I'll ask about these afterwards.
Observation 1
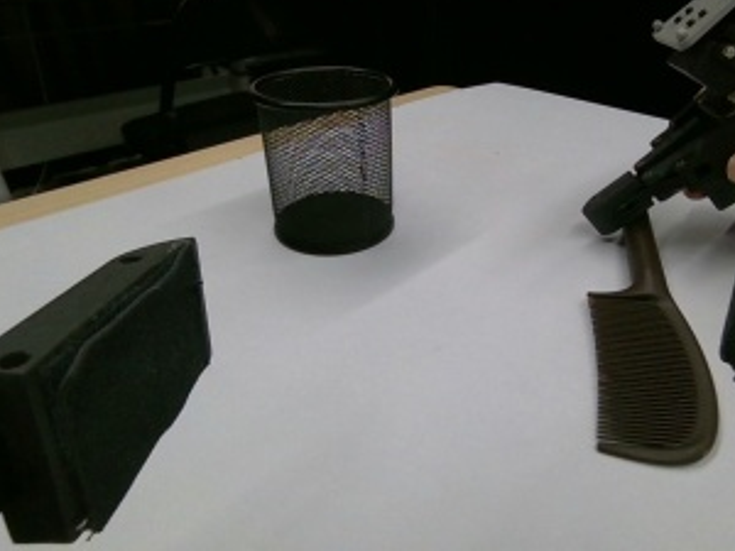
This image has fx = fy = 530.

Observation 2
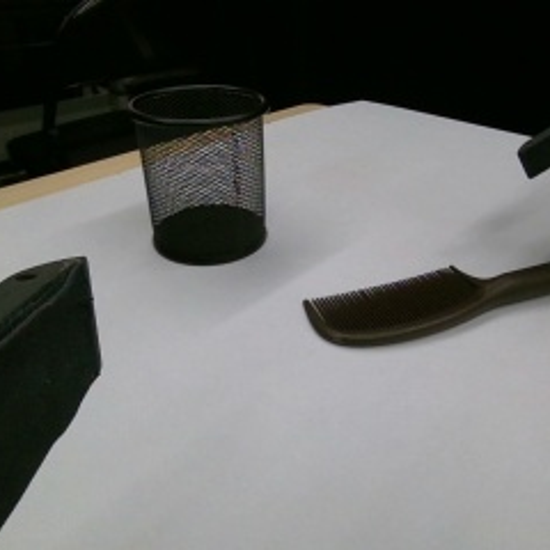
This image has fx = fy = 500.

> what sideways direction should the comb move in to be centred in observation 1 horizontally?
left
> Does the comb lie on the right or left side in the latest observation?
right
